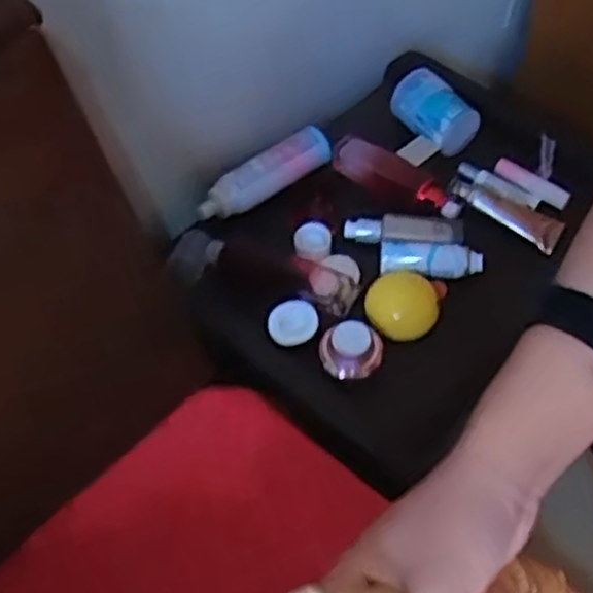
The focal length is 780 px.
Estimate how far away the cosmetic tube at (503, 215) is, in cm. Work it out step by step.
Endpoints: (450, 186), (558, 240)
Actual size ≈ 13.1 cm
Size in pixels = √((558 − 450)² + (240 − 186)²) = 121 px
Distance = focal length × actual size ÷ size in pixels = 780 × 13.1 ÷ 121 = 84.4 cm
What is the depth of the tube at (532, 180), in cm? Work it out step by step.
Endpoints: (496, 162), (567, 203)
Actual size ≈ 9.1 cm
Size in pixels = √((567 − 496)² + (203 − 162)²) = 82 px
Distance = focal length × actual size ÷ size in pixels = 780 × 9.1 ÷ 82 = 86.6 cm
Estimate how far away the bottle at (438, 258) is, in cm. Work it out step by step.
Endpoints: (379, 258), (483, 263)
Actual size ≈ 10.6 cm
Size in pixels = √((483 − 379)² + (263 − 258)²) = 104 px
Distance = focal length × actual size ÷ size in pixels = 780 × 10.6 ÷ 104 = 79.5 cm
